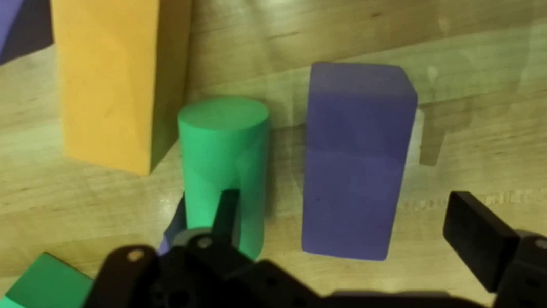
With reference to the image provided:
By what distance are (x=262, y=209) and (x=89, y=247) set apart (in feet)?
0.424

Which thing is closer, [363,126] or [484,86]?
[363,126]

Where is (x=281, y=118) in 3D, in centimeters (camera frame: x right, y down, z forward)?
(0.4, -1.7, 17.7)

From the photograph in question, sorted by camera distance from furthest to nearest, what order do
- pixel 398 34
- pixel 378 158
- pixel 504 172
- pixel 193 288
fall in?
pixel 504 172 > pixel 398 34 > pixel 378 158 > pixel 193 288

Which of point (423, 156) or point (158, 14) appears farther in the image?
point (423, 156)

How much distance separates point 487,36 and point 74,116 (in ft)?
0.540

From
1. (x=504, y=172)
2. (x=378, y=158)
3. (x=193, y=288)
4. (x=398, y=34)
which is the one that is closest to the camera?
(x=193, y=288)

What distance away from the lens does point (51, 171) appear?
20.9 centimetres

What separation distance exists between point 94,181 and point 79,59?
0.307 feet

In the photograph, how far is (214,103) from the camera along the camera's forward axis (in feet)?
0.540

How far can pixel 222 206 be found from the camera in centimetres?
13.8

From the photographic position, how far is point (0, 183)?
21.8 cm

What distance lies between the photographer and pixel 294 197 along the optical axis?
0.197 meters

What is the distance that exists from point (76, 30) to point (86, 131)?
3.8 cm

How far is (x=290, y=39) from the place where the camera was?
0.160 meters

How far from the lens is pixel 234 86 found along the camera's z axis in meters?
0.172

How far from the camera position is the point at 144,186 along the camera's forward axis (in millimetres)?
206

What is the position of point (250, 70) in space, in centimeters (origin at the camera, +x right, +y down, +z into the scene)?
(-1.0, -3.7, 16.8)

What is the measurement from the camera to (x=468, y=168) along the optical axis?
176 mm

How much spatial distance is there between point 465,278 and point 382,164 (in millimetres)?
121

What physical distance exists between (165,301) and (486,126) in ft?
0.488

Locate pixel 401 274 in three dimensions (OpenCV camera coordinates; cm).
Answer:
(7.3, 6.9, 21.3)

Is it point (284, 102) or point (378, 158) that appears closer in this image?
point (378, 158)
